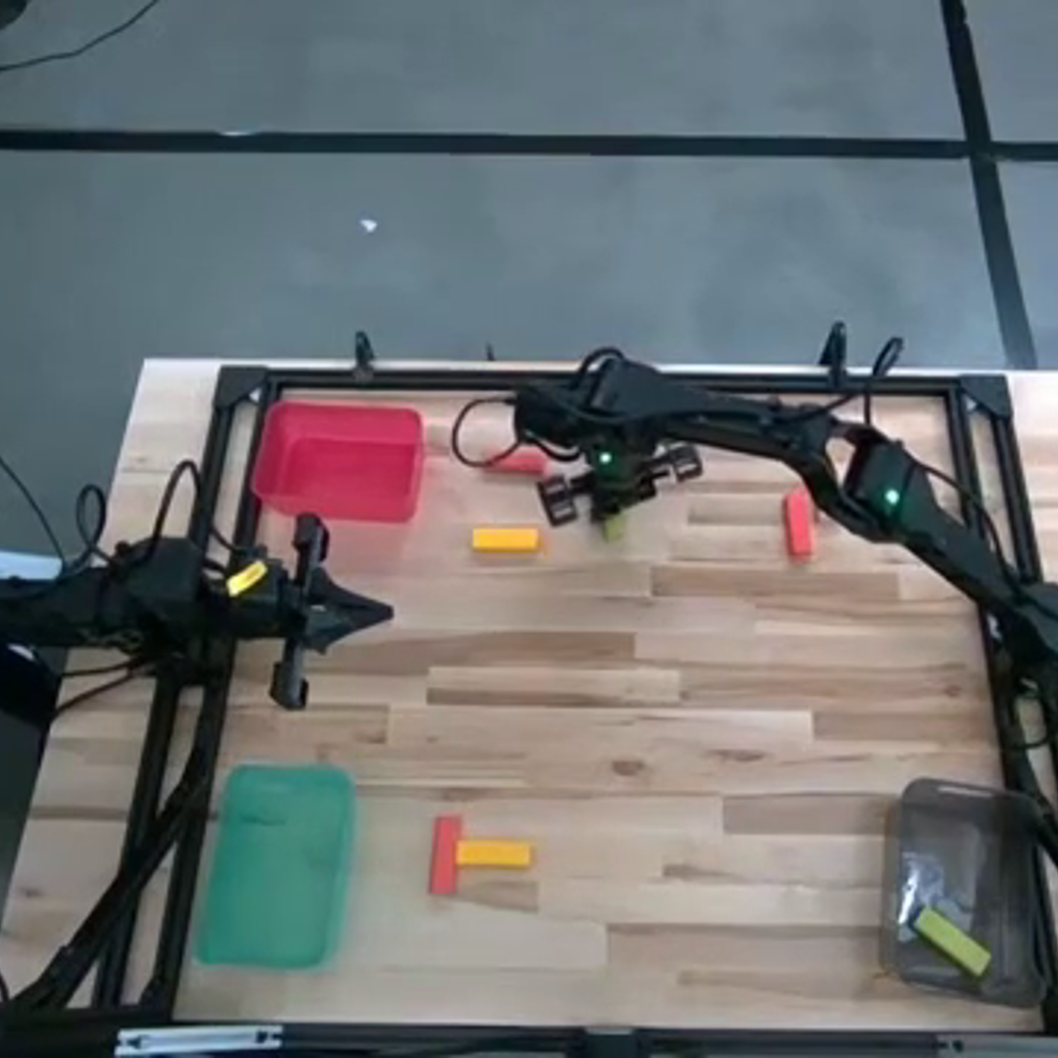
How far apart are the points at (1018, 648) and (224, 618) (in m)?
0.760
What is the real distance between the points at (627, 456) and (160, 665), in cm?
50.4
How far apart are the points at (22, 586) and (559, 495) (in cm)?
52.9
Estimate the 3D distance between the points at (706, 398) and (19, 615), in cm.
66.2
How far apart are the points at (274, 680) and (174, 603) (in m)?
0.107
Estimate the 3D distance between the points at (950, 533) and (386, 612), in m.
0.529
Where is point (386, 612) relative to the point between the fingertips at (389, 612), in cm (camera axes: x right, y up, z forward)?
-0.2, 0.1, -0.6
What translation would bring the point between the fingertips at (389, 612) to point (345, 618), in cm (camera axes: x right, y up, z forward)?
-3.8, -0.4, -1.5
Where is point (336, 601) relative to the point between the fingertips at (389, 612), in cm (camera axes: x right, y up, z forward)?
-4.7, 1.2, -1.1
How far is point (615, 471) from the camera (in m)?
0.966
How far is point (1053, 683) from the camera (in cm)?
93.7
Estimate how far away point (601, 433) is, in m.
0.872
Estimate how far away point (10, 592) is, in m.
0.869
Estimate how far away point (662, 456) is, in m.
1.042
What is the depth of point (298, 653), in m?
0.863
